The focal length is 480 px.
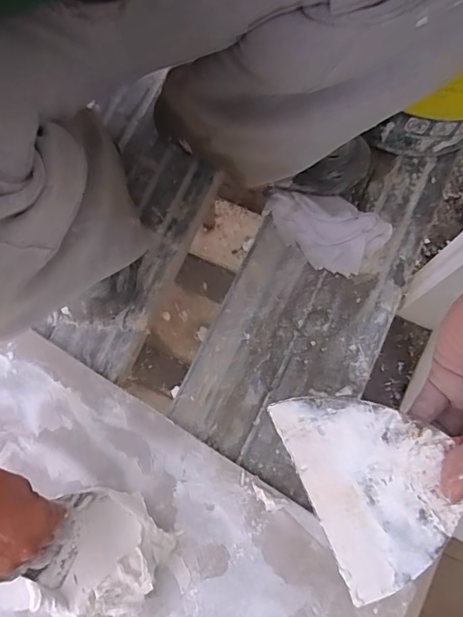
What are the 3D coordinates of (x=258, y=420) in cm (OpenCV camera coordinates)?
(3.2, 13.6, 57.7)

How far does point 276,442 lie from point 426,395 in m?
0.281

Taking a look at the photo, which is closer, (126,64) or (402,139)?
(126,64)

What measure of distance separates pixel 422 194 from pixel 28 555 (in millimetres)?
622

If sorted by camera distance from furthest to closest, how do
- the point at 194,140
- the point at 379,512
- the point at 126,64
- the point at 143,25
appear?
the point at 194,140 → the point at 126,64 → the point at 143,25 → the point at 379,512

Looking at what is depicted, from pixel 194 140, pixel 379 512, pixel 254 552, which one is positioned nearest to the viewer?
pixel 379 512

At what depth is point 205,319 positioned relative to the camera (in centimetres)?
288.2

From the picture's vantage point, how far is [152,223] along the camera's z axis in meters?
0.639

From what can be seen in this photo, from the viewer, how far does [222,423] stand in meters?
0.574

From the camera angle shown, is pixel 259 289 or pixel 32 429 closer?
pixel 32 429

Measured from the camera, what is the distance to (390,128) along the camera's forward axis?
629 mm

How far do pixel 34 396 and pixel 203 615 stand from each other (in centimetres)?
30.9

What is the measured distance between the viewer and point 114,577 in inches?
19.07

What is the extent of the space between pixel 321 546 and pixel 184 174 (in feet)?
1.621

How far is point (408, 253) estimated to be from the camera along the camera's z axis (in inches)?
25.07

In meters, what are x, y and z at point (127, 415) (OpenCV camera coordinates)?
(-0.123, 0.127, 0.567)

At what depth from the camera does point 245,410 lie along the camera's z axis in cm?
57.9

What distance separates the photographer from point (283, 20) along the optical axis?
35.0 centimetres

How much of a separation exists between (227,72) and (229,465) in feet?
1.363

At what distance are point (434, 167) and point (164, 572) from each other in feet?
2.049

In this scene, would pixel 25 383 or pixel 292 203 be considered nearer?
pixel 25 383

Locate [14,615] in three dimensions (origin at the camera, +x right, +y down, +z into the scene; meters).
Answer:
(-0.231, 0.327, 0.504)

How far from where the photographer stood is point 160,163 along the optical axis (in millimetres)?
663
